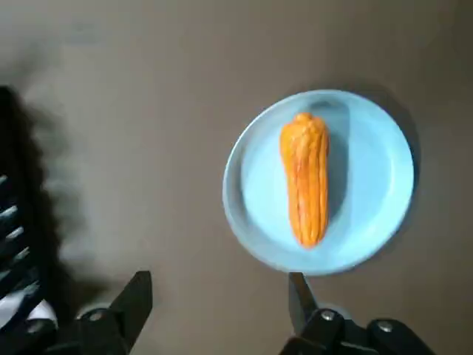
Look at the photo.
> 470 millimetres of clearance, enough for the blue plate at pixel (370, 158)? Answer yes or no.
yes
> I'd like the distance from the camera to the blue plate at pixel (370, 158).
About 28.7 centimetres from the camera.
